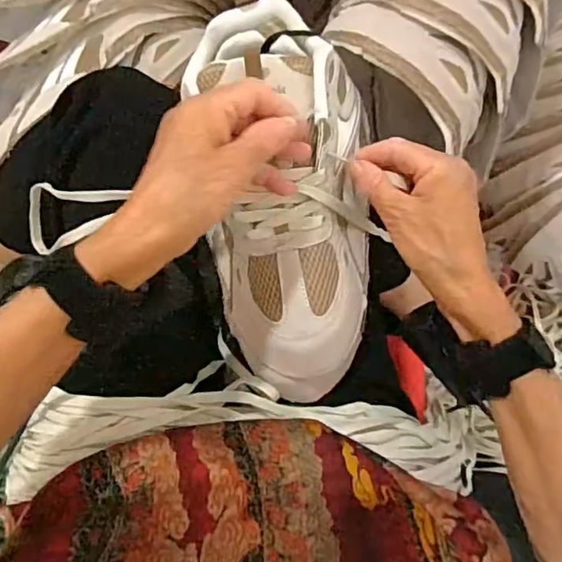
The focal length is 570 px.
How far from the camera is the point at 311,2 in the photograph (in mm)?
544

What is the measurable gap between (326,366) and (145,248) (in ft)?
0.539

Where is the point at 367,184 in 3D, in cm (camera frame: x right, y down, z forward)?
(5.4, -6.4, 36.6)

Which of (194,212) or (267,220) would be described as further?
(267,220)

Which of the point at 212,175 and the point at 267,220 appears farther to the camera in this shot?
the point at 267,220

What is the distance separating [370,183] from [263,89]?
95 mm

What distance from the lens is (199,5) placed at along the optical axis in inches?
18.20

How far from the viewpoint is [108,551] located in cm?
29.6

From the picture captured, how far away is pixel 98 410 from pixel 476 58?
36.3cm

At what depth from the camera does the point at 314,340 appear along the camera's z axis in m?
0.378

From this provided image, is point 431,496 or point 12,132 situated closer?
point 431,496

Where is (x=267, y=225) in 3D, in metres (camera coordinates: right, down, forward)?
(-0.011, -0.039, 0.381)

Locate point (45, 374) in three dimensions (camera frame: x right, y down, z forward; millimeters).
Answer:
(-119, 46, 282)

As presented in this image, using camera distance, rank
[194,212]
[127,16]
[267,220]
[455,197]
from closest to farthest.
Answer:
[194,212], [455,197], [267,220], [127,16]

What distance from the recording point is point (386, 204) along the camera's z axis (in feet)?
1.181

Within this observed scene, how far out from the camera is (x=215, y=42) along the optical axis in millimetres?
405

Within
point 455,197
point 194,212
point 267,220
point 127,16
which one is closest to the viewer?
point 194,212

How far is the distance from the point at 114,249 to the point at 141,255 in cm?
1.3

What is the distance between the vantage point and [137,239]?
0.913ft

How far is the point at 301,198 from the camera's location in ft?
1.230

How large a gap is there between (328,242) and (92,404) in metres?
0.200

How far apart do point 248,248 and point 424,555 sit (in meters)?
0.206

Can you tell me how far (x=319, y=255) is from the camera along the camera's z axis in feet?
1.254
